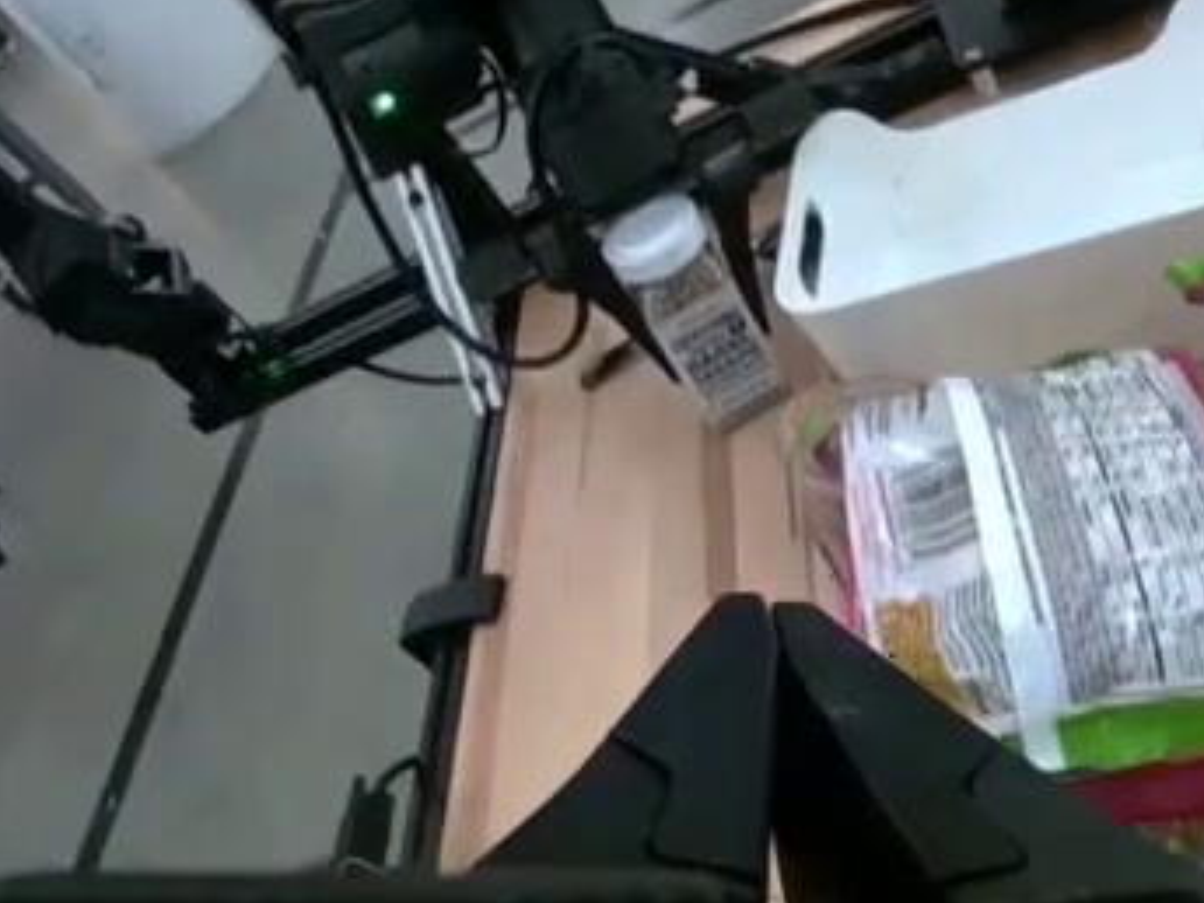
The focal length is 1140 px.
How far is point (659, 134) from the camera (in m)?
0.461
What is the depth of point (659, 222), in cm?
47.6
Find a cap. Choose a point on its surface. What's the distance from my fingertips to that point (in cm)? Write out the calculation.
Where the fingertips would meet: at (779, 649), depth ≈ 10.9 cm
Cap: at (656, 243), depth ≈ 47.6 cm
Forward = object depth − fingertip depth = 47.6 − 10.9 = 36.7 cm
Right of the fingertips ≈ -1.6 cm
Down from the fingertips ≈ -10.7 cm
Distance = √(forward² + right² + down²) = √(36.7² + (-1.6)² + (-10.7)²) = 38.3 cm
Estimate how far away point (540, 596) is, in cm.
54.6
